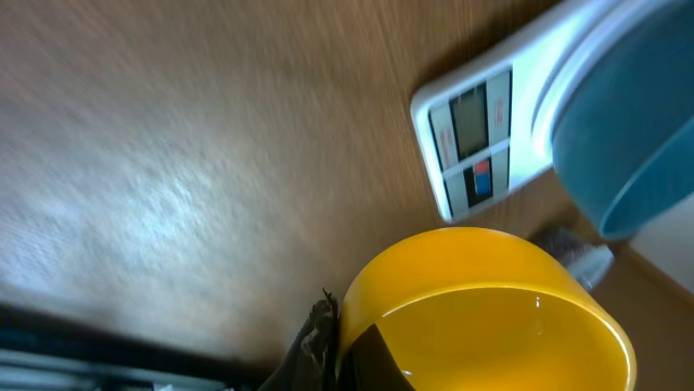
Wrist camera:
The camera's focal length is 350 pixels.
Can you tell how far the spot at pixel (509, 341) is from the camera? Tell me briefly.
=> 11.1 cm from the camera.
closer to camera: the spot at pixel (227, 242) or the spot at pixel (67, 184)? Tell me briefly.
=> Should be the spot at pixel (67, 184).
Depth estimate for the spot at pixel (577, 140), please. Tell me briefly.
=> Maybe 21.4 cm.
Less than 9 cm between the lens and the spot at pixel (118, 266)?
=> No.
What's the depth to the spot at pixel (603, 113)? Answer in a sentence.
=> The depth is 19.8 cm.
